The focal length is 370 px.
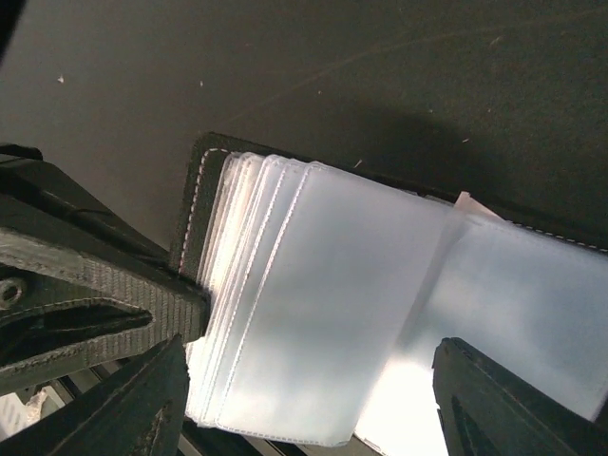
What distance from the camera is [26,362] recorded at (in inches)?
4.25

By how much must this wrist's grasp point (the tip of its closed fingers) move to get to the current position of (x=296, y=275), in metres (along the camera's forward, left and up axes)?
(0.017, 0.004, 0.019)

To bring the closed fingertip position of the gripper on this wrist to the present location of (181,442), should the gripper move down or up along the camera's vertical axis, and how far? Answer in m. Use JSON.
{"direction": "down", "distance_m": 0.082}

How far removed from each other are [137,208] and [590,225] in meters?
0.226

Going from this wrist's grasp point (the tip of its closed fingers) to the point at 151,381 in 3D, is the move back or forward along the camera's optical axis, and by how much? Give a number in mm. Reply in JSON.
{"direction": "back", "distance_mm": 22}

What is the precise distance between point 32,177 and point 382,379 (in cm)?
13.5

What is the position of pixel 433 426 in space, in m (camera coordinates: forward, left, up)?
(0.127, -0.046, -0.068)

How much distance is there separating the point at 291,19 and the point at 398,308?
14.4cm

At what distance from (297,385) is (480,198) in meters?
0.091

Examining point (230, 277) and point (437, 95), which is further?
point (437, 95)

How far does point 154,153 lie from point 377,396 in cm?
18.2

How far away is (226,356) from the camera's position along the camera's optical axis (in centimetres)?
11.9

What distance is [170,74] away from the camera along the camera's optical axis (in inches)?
8.68

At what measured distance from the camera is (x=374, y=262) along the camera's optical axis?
115mm

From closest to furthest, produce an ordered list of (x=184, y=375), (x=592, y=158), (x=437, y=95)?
(x=184, y=375), (x=592, y=158), (x=437, y=95)

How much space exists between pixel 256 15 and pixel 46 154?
21.6cm

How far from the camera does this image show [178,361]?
3.48 inches

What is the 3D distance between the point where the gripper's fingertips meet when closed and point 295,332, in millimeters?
22

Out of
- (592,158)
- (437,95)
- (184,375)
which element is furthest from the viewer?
(437,95)

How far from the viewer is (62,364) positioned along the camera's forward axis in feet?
0.364

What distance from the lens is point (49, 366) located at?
0.110 meters

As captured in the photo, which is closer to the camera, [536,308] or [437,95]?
[536,308]

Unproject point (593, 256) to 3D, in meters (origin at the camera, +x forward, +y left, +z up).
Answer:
(0.109, -0.087, -0.008)

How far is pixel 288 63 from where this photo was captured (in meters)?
0.177

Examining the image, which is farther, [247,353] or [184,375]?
[247,353]

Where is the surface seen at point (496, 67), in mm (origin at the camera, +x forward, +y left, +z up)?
(131, -70, 58)

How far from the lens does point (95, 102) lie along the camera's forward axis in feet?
0.856
